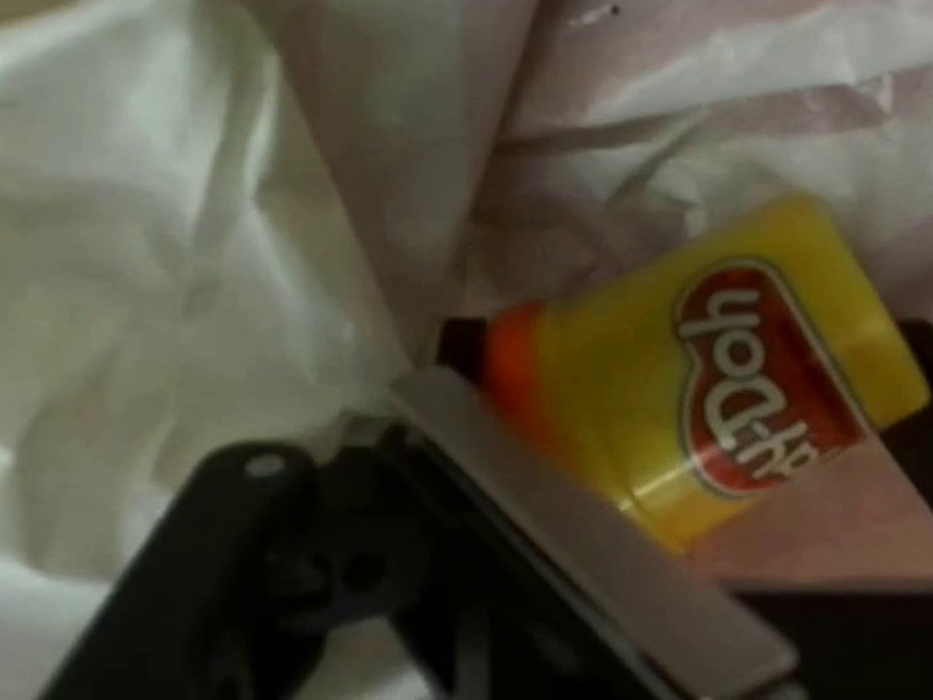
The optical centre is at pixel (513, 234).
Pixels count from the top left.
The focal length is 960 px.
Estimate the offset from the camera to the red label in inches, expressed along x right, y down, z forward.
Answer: 1.5, 1.0, 5.4
